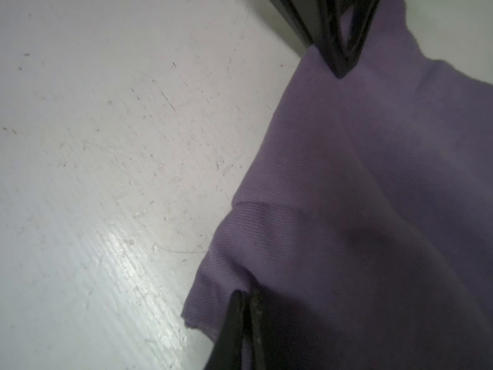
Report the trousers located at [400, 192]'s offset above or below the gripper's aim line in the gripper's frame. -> Up: 0.026 m
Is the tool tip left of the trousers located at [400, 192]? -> Yes
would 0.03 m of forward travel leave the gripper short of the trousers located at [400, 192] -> Yes
